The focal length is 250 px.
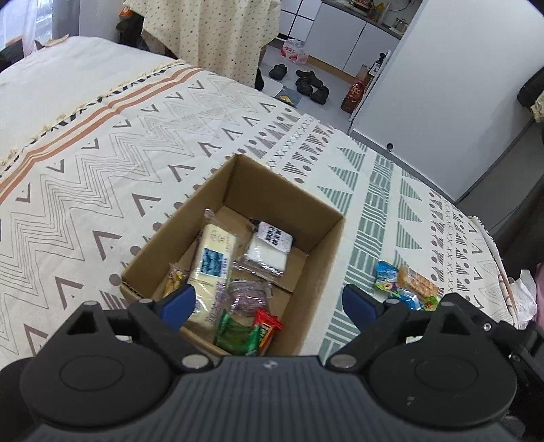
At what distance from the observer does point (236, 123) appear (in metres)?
0.509

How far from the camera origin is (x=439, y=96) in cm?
104.6

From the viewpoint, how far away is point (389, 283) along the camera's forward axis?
34.3cm

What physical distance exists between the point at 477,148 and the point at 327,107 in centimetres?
109.0

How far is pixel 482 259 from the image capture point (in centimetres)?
47.4

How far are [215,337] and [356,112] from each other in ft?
5.701

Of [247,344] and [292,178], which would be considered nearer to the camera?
[247,344]

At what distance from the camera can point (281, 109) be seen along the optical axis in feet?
1.927

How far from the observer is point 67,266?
0.237 metres

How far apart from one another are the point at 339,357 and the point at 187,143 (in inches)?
17.16

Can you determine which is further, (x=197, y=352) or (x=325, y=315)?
(x=325, y=315)

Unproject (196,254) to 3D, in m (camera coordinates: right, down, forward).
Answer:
(-0.078, 0.030, 0.261)

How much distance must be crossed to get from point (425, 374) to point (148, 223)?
32.8 cm

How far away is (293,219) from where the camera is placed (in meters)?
0.314

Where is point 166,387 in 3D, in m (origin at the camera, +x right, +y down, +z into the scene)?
(-0.024, 0.038, 0.048)

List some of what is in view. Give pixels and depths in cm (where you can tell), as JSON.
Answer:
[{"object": "patterned bedspread", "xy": [102, 170], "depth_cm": 33.2}, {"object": "white packet", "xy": [270, 247], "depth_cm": 30.3}, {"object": "long cream packet", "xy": [213, 262], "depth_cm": 26.1}, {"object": "open cardboard box", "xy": [326, 235]}]

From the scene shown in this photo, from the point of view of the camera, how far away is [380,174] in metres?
0.542

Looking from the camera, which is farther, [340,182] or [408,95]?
[408,95]
